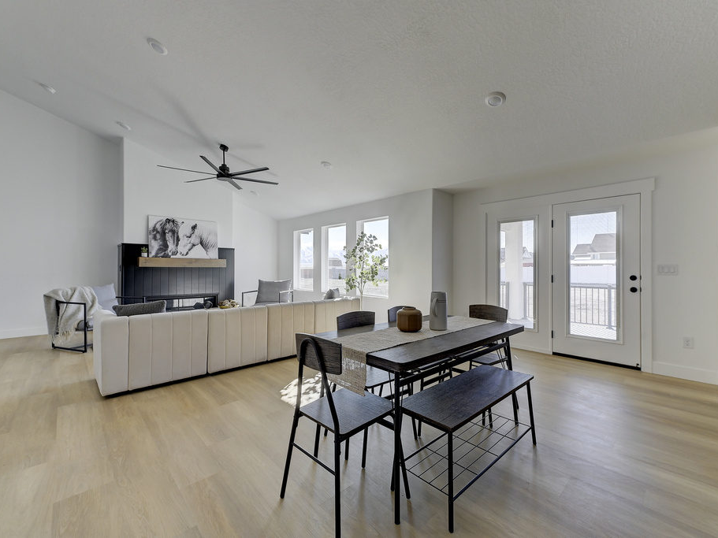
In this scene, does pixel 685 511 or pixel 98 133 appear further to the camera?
pixel 98 133

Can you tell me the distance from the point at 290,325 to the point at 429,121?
2.83 metres

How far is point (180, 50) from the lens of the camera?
10.3 feet

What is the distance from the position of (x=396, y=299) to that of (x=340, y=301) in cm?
114

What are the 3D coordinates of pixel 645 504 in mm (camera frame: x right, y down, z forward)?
(1385, 1137, 1448)

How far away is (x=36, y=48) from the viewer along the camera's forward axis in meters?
3.78

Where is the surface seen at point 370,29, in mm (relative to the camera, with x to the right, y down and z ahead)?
(91, -1811, 2374)

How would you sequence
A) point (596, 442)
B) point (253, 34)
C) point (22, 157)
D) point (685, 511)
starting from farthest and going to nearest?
point (22, 157) > point (253, 34) > point (596, 442) > point (685, 511)

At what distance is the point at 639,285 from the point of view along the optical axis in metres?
3.30

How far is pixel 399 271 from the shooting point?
203 inches

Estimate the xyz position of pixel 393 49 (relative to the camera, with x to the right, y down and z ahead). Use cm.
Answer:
(28, -174, 248)

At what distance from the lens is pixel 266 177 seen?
571 cm

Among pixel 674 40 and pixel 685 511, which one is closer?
pixel 685 511

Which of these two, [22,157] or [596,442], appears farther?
[22,157]

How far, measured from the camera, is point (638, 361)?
10.8 feet

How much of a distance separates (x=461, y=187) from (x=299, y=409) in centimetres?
401

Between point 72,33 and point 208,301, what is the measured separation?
431 cm

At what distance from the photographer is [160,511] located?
153 cm

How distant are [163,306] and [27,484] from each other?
5.90ft

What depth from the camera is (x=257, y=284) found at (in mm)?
7993

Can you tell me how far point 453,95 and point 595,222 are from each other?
2360 millimetres

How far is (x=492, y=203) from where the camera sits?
451 centimetres

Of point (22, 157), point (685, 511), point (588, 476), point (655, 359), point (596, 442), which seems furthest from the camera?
point (22, 157)
